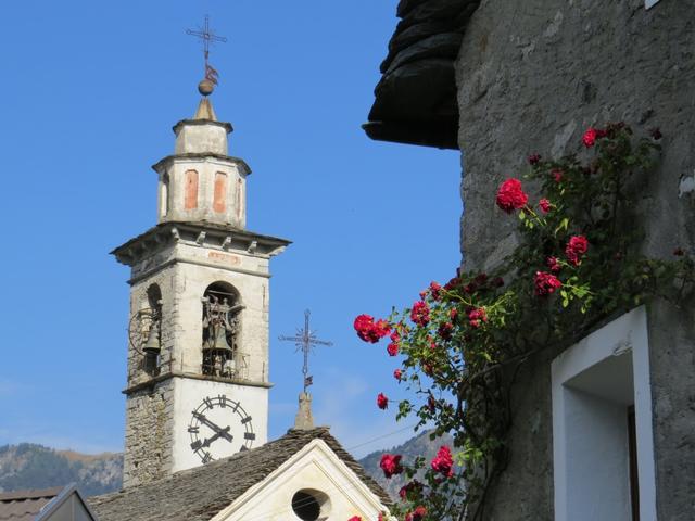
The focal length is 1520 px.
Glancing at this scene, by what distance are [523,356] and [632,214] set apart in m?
0.65

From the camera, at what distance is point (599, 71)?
455cm

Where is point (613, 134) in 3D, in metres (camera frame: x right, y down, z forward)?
(0.74, -0.35, 4.22)

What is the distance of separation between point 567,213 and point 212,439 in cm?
3094

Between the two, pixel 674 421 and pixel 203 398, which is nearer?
pixel 674 421

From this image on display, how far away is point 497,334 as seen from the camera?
4668 mm

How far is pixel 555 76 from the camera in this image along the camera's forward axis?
4.88 m

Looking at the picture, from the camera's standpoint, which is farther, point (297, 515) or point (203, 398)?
point (203, 398)

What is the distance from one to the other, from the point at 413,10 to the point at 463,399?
1600mm

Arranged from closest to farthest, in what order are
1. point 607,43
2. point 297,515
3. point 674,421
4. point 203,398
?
point 674,421 < point 607,43 < point 297,515 < point 203,398

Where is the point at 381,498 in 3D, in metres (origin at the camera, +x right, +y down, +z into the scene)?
(0.56, 3.92, 24.98)

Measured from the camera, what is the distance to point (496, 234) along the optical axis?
5215 mm

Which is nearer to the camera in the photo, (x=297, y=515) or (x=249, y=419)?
(x=297, y=515)

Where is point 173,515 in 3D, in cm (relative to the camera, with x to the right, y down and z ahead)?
(-259, 379, 2256)

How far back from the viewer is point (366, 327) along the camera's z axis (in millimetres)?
5117

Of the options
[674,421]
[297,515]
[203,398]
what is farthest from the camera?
[203,398]

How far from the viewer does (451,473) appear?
4.95 m

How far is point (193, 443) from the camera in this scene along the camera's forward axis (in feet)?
114

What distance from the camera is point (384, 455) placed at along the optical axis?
538 cm

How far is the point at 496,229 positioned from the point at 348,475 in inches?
797

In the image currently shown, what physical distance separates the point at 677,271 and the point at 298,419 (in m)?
24.9

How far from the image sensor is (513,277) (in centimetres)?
486

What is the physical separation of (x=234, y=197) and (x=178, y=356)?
4.54m
